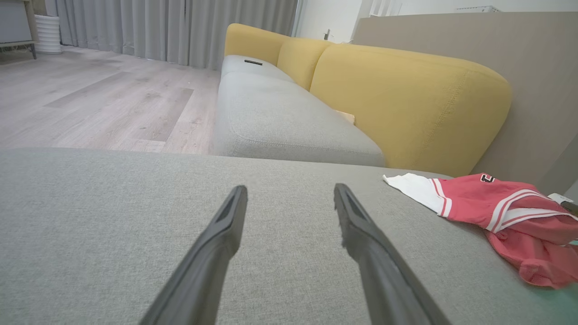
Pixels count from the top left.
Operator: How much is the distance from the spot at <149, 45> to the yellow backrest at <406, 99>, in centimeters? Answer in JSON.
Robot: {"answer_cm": 352.7}
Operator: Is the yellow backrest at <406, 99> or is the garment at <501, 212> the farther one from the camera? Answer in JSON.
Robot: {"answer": "yellow backrest"}
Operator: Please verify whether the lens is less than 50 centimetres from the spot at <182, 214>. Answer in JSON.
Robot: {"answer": true}
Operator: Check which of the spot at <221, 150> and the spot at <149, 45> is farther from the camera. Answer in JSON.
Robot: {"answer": "spot at <149, 45>"}
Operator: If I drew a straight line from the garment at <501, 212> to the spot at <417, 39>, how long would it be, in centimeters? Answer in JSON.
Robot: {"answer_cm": 116.0}
